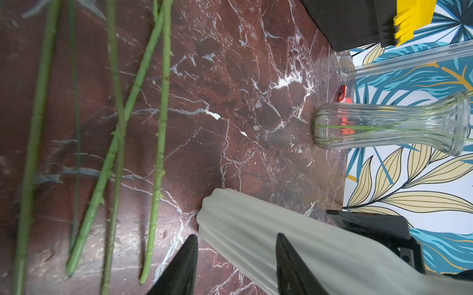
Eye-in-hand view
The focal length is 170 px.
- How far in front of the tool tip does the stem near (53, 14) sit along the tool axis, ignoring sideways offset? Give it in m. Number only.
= 0.055
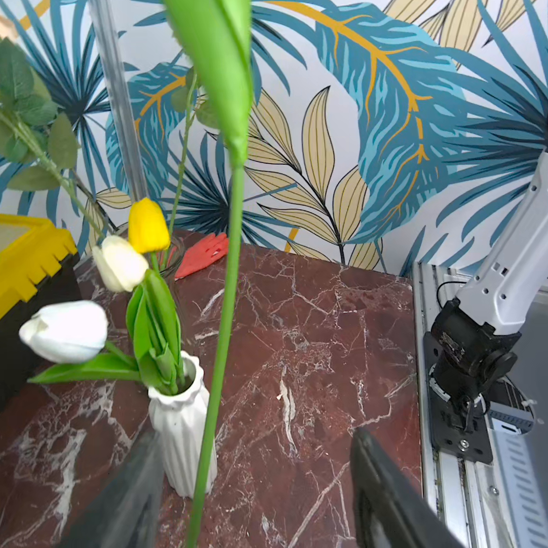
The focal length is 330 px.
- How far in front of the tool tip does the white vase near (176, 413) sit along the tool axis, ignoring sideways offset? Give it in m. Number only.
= 0.144
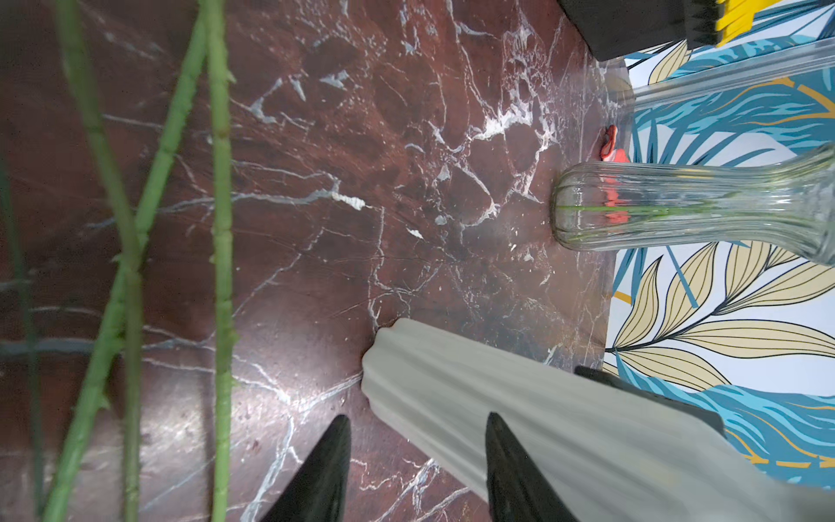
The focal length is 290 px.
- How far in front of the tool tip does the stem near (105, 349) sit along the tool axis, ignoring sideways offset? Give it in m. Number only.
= 0.011
